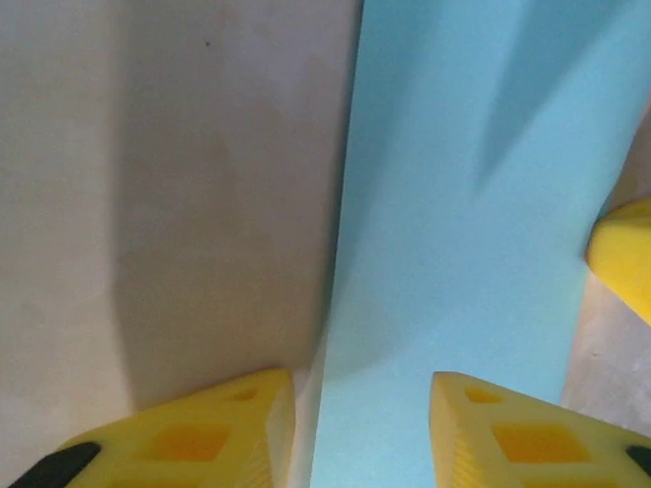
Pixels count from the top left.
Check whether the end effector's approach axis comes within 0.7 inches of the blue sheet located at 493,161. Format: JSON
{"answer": false}
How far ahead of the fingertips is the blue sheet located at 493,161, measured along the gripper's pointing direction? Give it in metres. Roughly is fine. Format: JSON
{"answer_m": 0.03}
